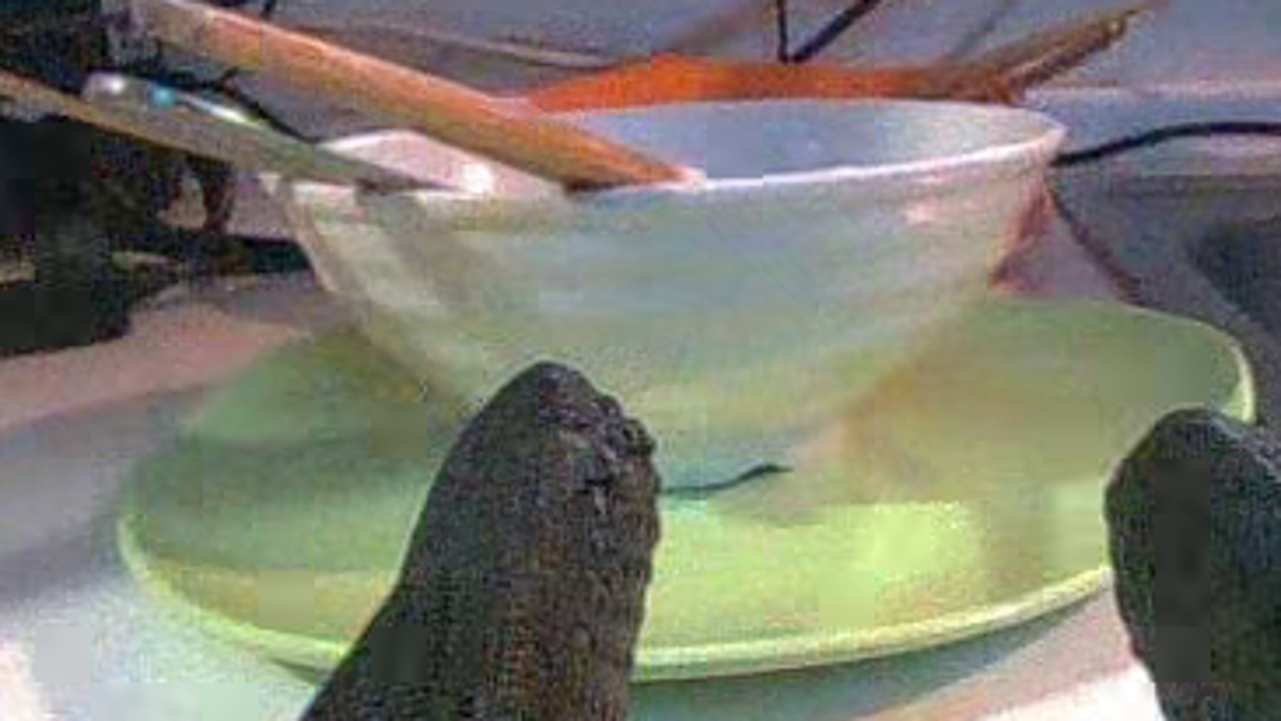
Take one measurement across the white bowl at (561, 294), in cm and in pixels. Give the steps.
Physical size ≈ 12.0 cm
Opposite edges: (334, 294), (981, 294)
Size in pixels = 981 - 334 = 647 px
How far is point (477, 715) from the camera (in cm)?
6.8
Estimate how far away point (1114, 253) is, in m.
0.499
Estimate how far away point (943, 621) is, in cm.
20.1
